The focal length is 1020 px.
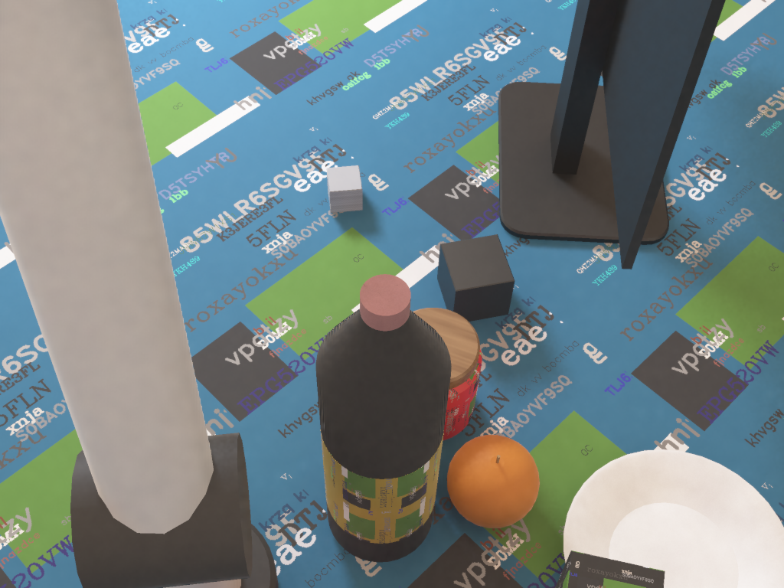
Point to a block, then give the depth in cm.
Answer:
(475, 278), 92.5 cm

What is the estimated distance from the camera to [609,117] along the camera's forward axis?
0.907 meters

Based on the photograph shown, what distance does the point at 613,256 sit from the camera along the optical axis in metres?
1.013

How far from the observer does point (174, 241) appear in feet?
3.325

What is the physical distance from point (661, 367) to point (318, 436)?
320 millimetres

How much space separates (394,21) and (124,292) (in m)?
0.798

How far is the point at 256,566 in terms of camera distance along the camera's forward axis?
78.7cm

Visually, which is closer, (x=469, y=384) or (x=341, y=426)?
(x=341, y=426)

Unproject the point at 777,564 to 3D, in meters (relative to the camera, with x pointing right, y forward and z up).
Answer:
(0.306, 0.814, -0.215)

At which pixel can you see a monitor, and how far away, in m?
(641,125), 0.776 m

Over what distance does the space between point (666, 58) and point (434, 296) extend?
352mm

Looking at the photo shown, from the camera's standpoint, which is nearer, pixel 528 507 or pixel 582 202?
pixel 528 507

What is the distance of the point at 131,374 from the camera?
530 mm

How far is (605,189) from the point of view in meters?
1.051

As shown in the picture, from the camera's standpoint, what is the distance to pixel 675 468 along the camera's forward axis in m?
0.861

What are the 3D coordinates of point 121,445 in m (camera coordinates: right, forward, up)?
(-0.150, 0.567, -0.084)

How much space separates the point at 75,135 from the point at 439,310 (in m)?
0.463

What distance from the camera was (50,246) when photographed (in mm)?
464

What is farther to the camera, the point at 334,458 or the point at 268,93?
the point at 268,93
